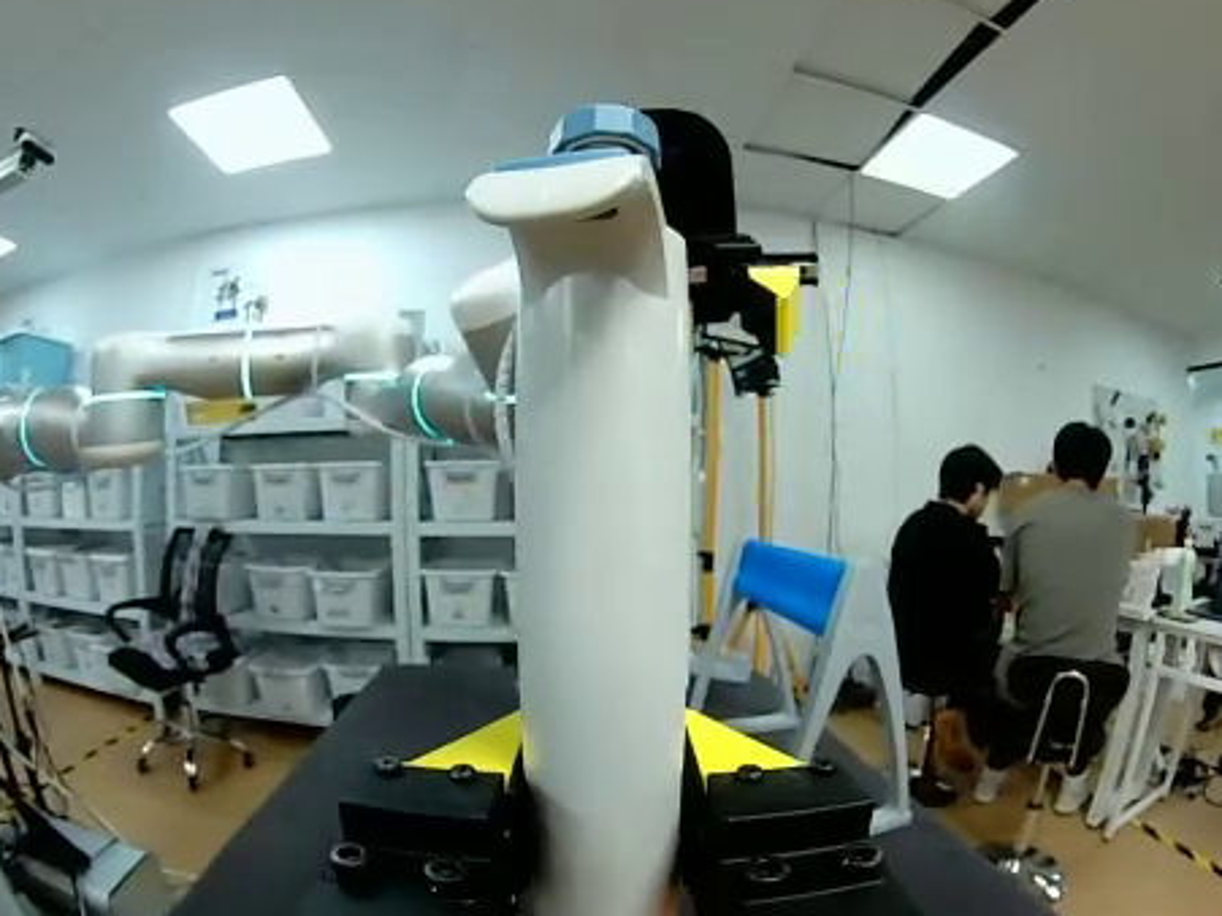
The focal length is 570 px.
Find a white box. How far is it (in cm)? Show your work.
Location: (464, 486)
Endpoints: (429, 490), (497, 490)
Span in pixels = 497 - 429 = 68 px
Real span ≈ 26.6 cm
Depth = focal length · real span / span in pixels = 570 · 26.6 / 68 = 223.0 cm
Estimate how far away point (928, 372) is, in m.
2.909
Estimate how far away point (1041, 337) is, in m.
3.003
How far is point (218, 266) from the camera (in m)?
2.478
